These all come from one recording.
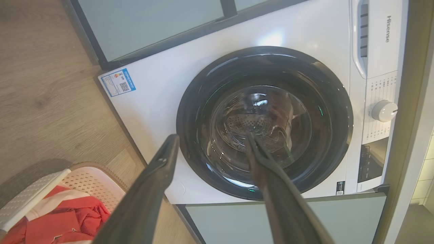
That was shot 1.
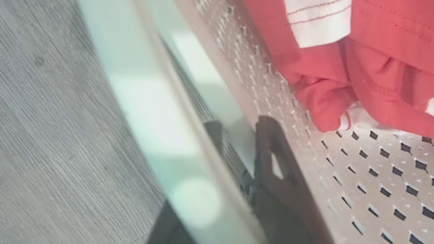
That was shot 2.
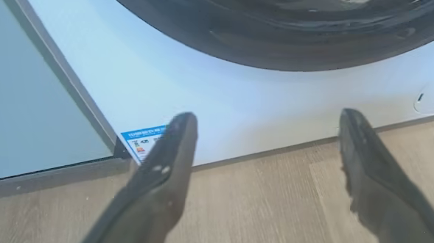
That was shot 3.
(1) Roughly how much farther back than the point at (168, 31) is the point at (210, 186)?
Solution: 0.260 m
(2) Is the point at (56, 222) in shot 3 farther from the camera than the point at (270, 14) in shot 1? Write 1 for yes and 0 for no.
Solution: 1
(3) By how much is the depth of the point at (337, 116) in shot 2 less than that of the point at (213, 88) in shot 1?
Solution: 0.231 m
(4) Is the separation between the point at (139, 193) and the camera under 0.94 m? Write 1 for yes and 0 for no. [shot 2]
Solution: 1
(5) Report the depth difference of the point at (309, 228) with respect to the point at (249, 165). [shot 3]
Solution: -0.080 m
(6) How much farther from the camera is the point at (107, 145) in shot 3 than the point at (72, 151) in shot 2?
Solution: 0.090 m
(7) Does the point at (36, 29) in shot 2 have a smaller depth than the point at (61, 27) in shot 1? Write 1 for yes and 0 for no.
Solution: 1
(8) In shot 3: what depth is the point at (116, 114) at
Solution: 0.469 m
